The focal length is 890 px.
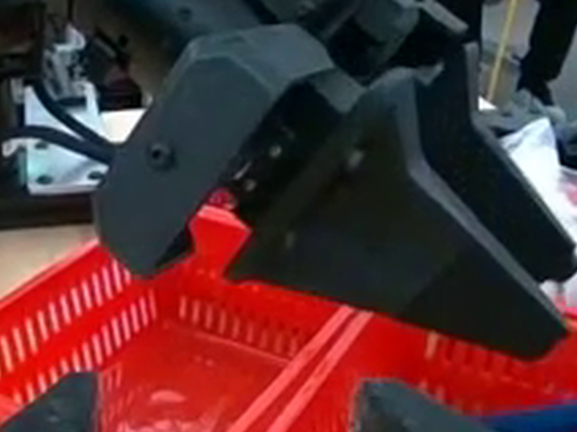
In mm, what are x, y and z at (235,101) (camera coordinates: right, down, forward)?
(-11, -21, 166)

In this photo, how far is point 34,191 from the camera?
0.49 metres

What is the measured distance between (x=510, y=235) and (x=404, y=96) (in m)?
0.09

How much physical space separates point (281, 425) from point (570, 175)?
0.18 meters

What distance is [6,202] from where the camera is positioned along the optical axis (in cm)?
47.9

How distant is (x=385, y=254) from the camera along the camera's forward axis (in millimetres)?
211

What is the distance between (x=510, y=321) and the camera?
21.7 cm

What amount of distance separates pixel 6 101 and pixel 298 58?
0.34 meters

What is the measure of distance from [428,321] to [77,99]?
357 millimetres

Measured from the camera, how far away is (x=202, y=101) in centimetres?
16.8

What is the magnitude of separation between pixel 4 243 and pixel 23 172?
0.05 m

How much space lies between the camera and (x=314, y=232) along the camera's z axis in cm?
20.8

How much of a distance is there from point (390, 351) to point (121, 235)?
0.601 feet

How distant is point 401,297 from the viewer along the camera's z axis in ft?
0.71

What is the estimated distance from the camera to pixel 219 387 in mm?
370

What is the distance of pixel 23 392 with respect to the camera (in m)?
0.33

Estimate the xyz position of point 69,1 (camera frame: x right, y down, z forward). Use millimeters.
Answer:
(-59, -58, 233)

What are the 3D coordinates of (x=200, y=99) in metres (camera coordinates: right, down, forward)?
(-0.017, -0.022, 0.168)
